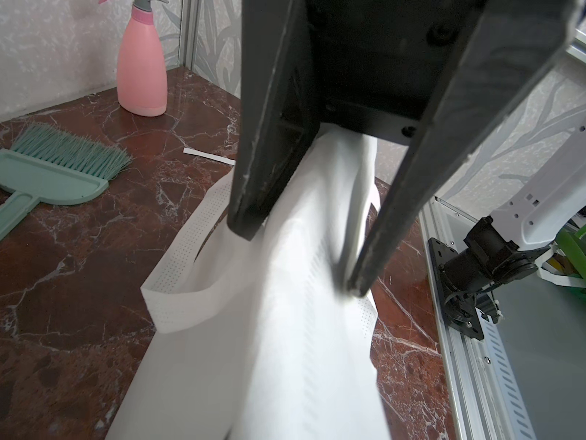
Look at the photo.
- Please tell me the depth of the spot at [123, 223] as seen from the camera. Use centimeters. Use a full sentence.
- The distance from the camera to the spot at [123, 223] is 30.0 centimetres.
- Figure out whether the spot at [437, 254] or the spot at [14, 253] is nearer the camera. Use a full sentence.
- Between the spot at [14, 253] and the spot at [437, 254], the one that comes first in depth is the spot at [14, 253].
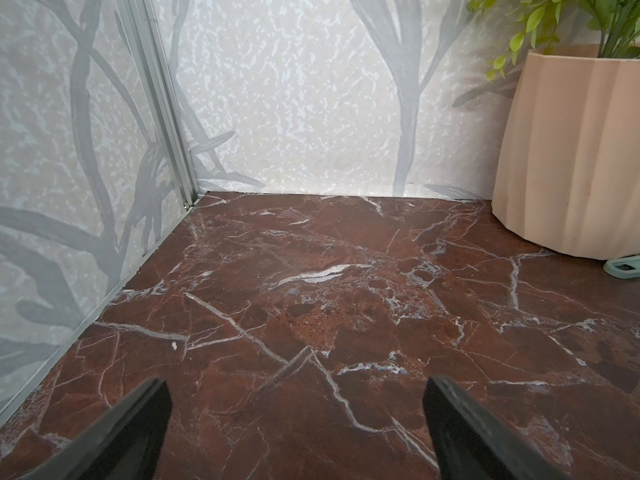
- Please tell me the depth of the spot at [211, 312] as seen from the camera. Use centimeters. Use a full sentence.
- The distance from the camera to the spot at [211, 312] is 26.3 centimetres.
- Figure out whether the spot at [116, 99] or the spot at [612, 377] is nearer the camera. Use a full sentence.
- Between the spot at [612, 377] and the spot at [116, 99], the one that comes first in depth is the spot at [612, 377].
